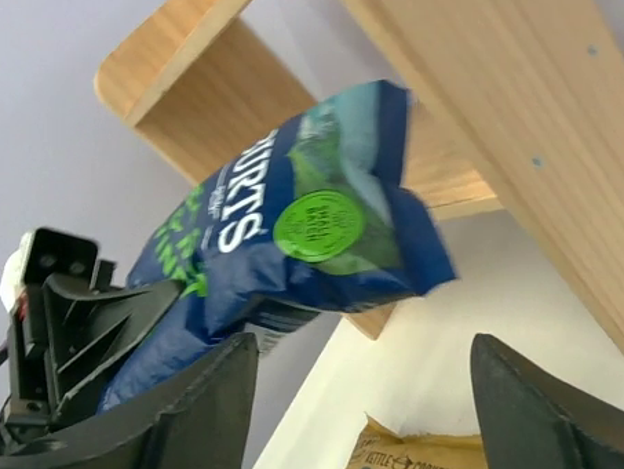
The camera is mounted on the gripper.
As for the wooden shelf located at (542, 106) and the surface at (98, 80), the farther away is the surface at (98, 80).
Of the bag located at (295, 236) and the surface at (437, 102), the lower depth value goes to the bag located at (295, 236).
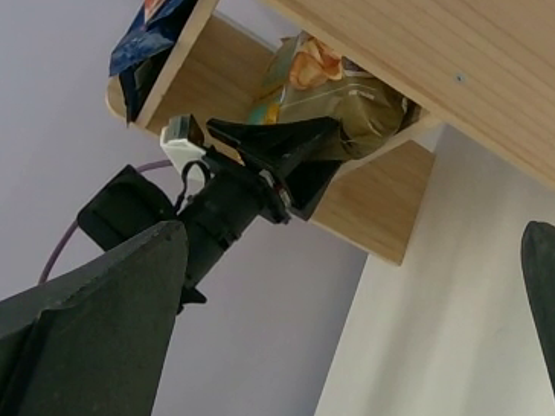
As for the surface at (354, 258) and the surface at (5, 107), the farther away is the surface at (354, 258).
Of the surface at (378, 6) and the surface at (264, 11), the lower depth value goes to the surface at (378, 6).
